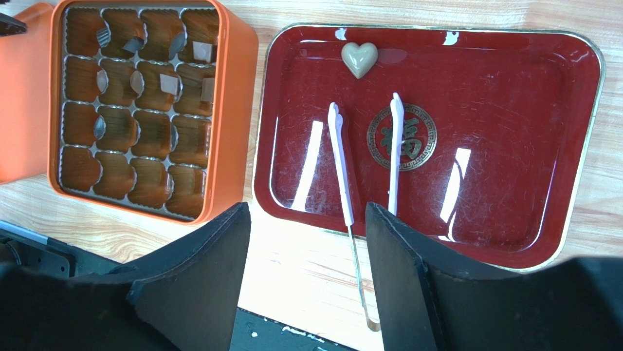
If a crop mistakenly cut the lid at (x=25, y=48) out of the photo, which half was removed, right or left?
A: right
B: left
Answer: B: left
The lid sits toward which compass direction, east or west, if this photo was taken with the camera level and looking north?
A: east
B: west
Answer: B: west
